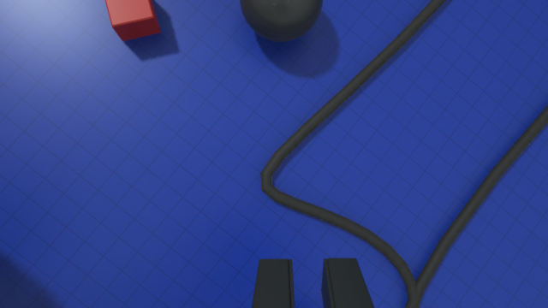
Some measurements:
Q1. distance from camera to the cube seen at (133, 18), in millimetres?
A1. 186

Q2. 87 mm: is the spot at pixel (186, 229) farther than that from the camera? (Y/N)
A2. Y.

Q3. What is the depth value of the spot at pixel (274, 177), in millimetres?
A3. 207

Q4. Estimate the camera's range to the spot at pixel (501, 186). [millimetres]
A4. 220

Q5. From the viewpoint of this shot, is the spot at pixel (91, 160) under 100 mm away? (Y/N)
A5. N.

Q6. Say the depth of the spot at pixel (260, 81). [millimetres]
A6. 210

